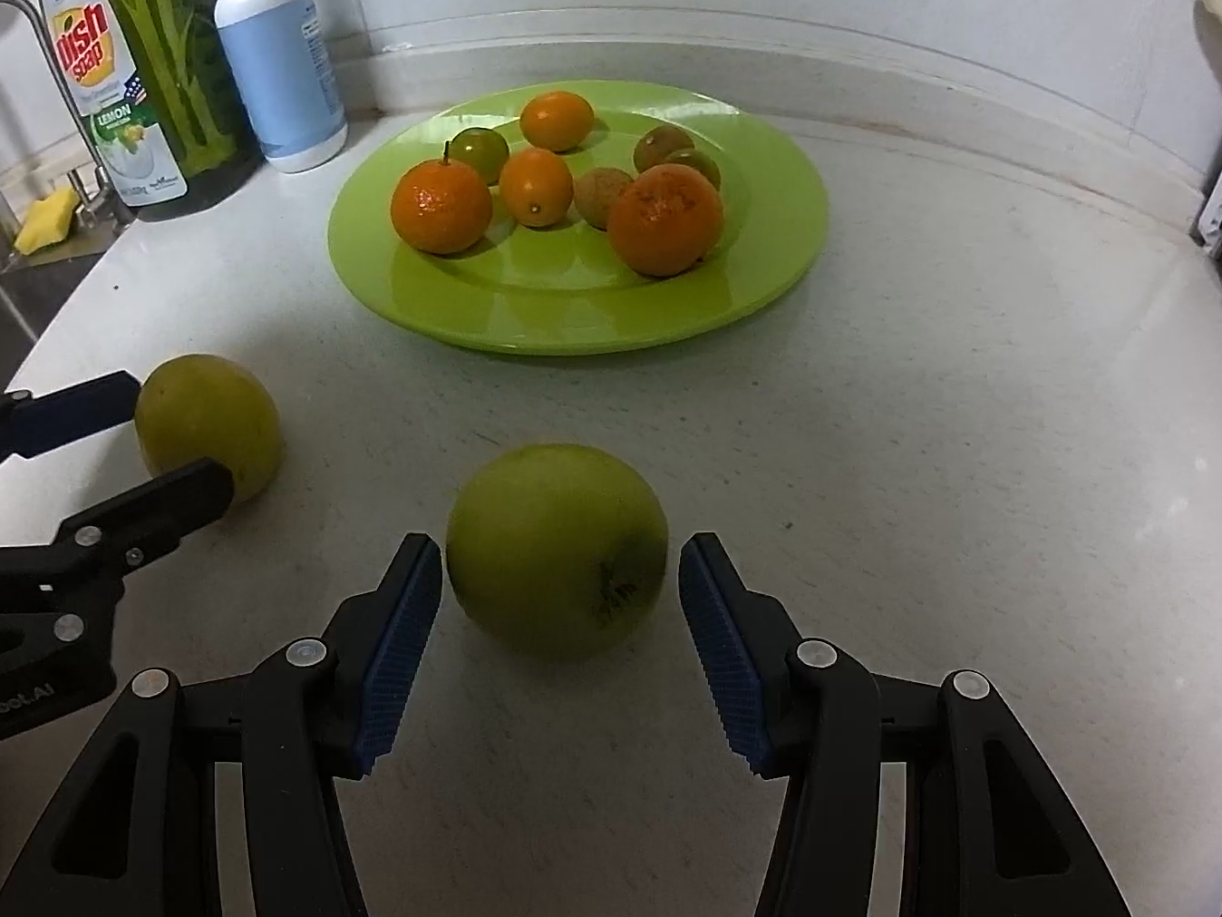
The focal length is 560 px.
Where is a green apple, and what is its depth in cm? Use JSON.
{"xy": [554, 533], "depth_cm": 10.0}
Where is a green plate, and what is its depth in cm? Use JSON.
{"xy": [539, 292], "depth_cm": 20.1}
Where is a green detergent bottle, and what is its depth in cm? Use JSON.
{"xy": [151, 75], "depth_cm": 21.8}
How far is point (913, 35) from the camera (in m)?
0.25
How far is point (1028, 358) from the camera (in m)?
0.17
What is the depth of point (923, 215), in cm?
23.4
